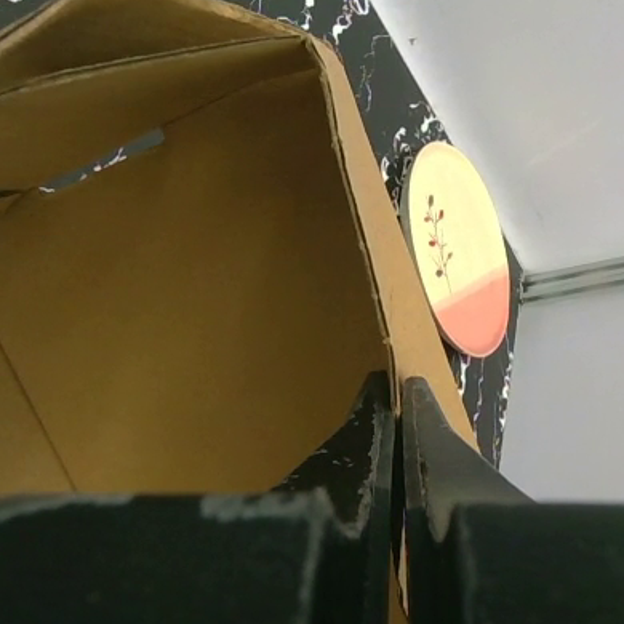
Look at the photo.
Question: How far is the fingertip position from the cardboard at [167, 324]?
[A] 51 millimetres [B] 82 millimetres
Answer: B

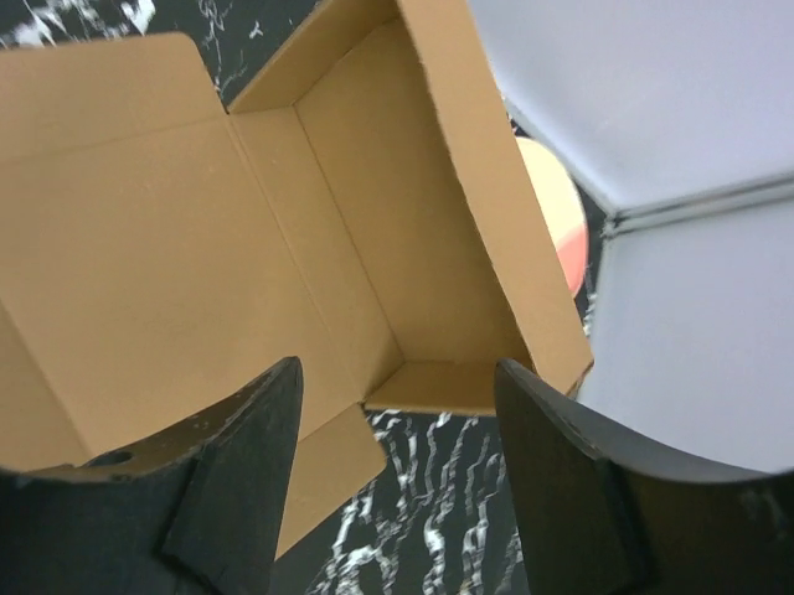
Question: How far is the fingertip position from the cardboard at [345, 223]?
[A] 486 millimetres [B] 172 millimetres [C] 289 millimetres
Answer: C

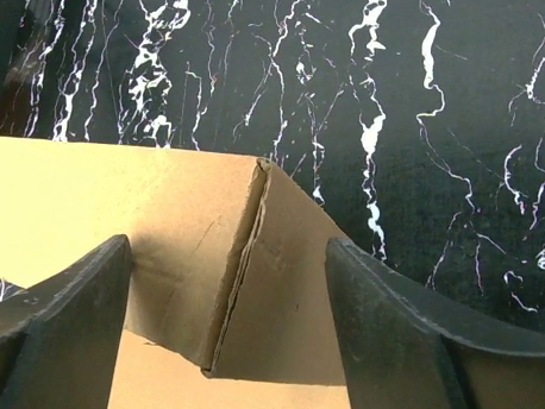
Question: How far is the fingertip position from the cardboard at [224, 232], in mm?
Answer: 16 millimetres

